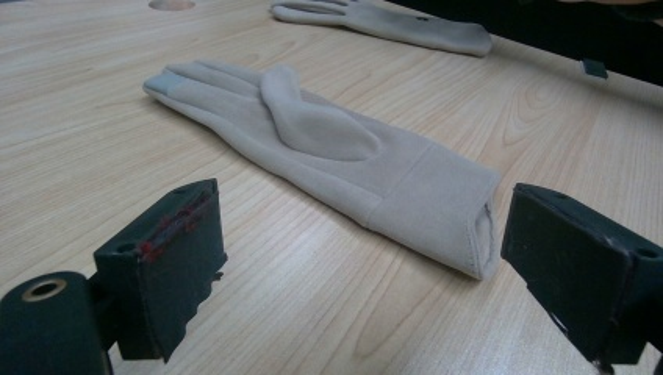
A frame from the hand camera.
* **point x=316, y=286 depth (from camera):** 14.5 cm
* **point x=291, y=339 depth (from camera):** 12.8 cm
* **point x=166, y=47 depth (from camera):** 30.4 cm
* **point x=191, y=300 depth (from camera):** 8.2 cm
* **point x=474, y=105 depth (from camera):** 28.0 cm
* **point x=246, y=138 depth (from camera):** 20.6 cm
